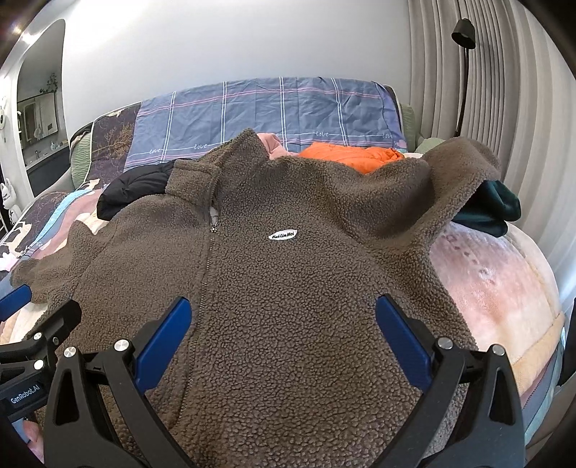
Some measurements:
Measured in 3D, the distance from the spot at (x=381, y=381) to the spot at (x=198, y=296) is 20 cm.
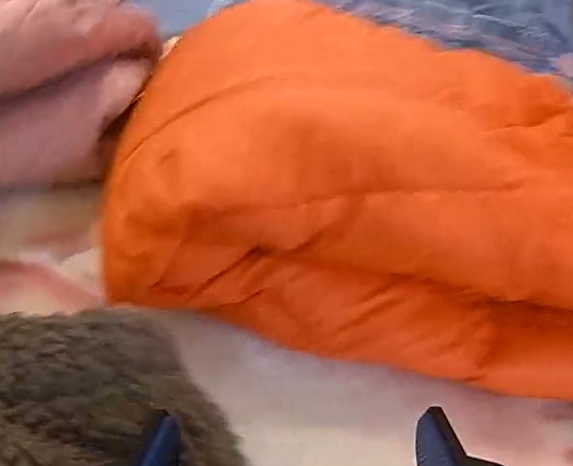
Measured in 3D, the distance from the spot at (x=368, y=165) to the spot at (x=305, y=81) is 5 cm.
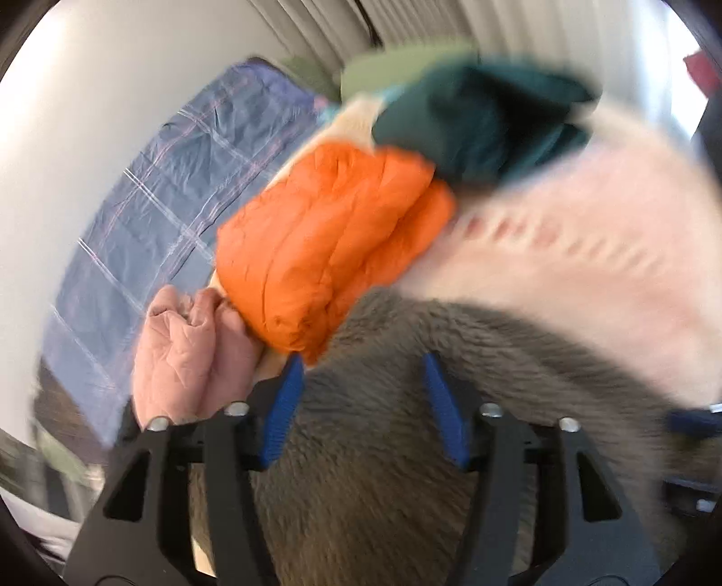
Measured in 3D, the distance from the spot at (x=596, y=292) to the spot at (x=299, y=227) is 25 cm.
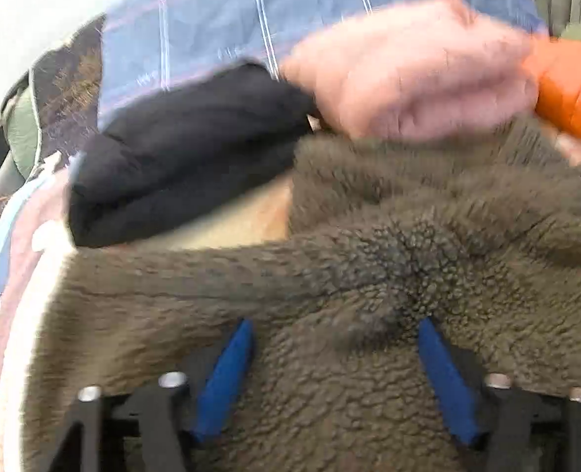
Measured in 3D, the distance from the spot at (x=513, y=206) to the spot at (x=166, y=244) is 23 cm.
